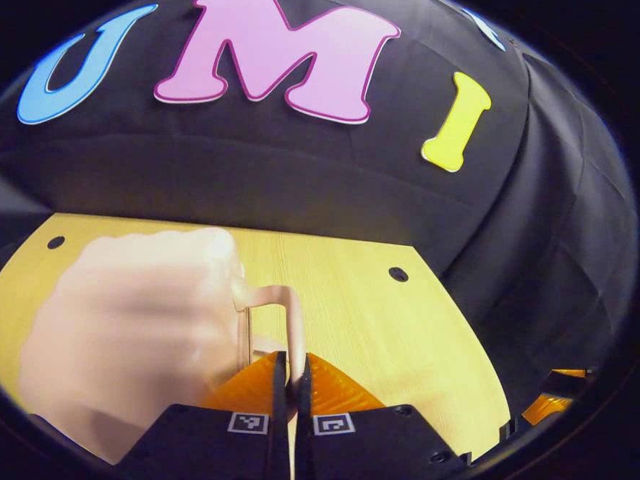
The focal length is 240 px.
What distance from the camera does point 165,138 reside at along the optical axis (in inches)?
11.54

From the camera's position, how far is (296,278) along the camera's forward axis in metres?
0.46

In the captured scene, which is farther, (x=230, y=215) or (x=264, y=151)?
(x=230, y=215)

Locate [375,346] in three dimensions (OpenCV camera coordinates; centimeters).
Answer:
(10.4, 21.2, 36.3)

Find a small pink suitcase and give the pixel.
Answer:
[135, 339]

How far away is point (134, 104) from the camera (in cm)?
21.8

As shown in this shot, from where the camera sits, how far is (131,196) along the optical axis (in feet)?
1.21

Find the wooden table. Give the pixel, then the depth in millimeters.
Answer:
[381,325], 411 millimeters

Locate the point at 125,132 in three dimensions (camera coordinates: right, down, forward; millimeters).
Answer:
(-324, -221, 250)

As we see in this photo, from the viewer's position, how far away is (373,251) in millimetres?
620

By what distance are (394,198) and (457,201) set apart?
0.720ft

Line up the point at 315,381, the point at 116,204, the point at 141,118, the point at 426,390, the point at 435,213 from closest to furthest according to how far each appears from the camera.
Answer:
the point at 315,381 < the point at 141,118 < the point at 426,390 < the point at 116,204 < the point at 435,213

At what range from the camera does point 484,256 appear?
666mm

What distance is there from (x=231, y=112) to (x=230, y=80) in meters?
0.06

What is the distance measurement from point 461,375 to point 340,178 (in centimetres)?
52.6

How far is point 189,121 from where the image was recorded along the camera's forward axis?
285mm

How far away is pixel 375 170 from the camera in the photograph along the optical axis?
454mm

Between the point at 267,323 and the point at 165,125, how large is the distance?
16.51 inches

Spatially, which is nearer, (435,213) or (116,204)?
(116,204)
